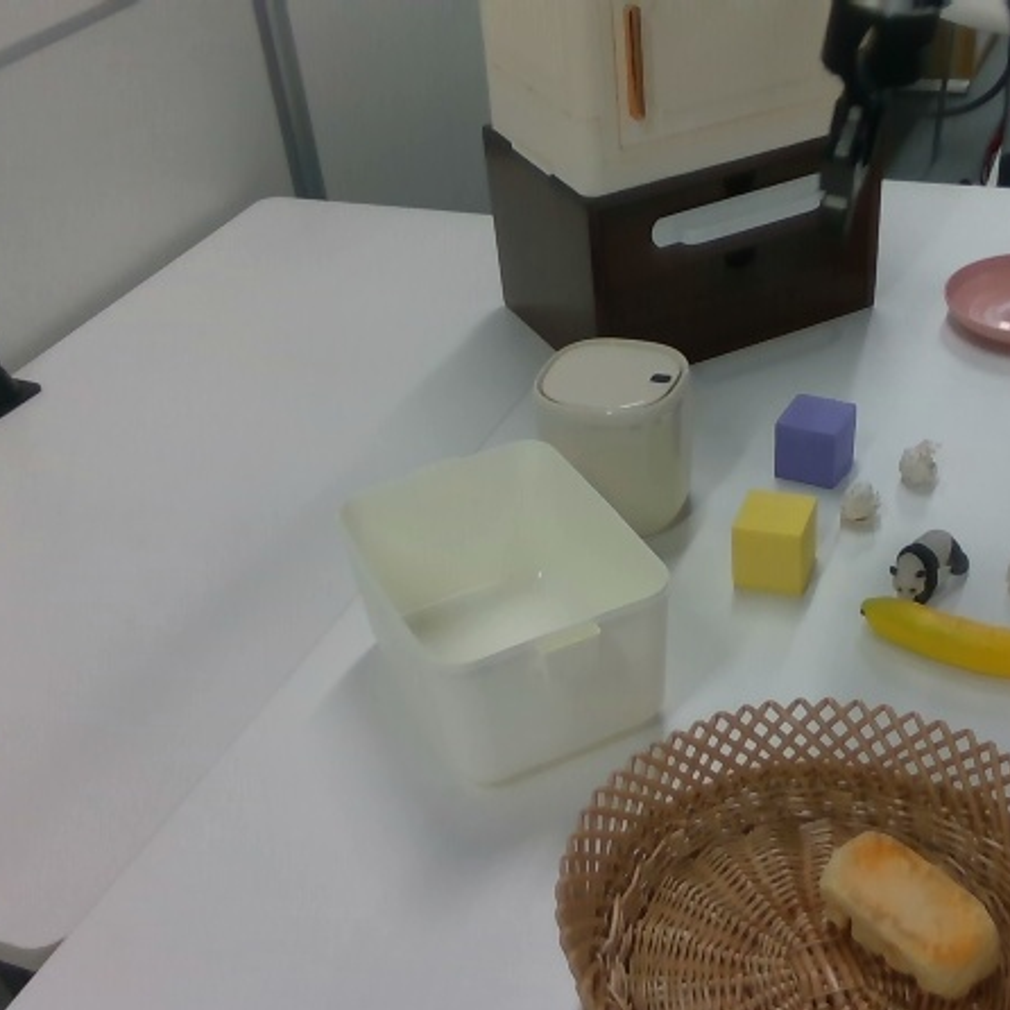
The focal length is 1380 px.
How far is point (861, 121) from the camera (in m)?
0.967
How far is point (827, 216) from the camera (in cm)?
105.0
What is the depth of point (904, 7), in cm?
91.1
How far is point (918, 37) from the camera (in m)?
0.936
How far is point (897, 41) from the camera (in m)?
0.933
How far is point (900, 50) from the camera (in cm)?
93.7
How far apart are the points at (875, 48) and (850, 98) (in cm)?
3.8
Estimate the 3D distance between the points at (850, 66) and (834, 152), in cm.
5.8
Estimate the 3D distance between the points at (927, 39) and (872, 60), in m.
0.040
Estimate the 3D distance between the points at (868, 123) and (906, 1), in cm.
8.9
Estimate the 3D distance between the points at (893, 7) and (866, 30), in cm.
2.7
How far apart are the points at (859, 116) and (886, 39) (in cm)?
5.6
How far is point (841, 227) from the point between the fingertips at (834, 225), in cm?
1.6
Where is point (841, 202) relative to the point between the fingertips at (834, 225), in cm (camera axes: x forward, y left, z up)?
-2.8, -0.1, 1.1
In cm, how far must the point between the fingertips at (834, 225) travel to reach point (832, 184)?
5.8
